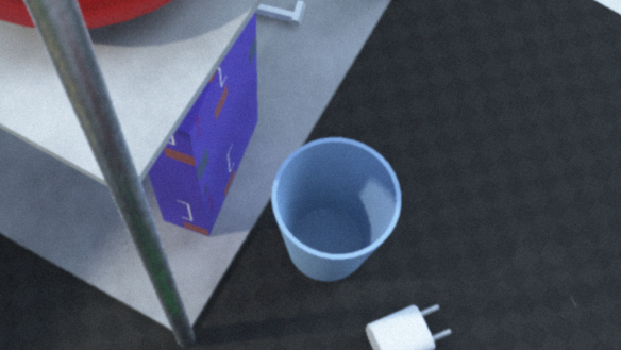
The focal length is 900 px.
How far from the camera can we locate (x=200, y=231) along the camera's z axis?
0.65m

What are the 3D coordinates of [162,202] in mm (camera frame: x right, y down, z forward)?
(-102, 19, 620)

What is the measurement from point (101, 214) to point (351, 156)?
19.2 centimetres

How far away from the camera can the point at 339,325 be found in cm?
64.3

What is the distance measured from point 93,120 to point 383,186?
33.2 centimetres

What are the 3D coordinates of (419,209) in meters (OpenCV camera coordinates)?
(0.082, 0.026, 0.679)

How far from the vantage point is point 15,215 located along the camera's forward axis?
65.5cm

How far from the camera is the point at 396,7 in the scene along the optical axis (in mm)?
744

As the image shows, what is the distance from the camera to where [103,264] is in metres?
0.65

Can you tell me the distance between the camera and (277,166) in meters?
0.68

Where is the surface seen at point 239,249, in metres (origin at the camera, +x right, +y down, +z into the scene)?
(-0.052, 0.054, 0.659)

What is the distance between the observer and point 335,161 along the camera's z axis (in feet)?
2.01

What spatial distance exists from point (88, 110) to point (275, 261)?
0.39 m

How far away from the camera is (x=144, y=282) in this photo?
2.103 feet

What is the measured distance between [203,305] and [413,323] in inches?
5.81

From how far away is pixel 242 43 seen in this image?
0.54 metres
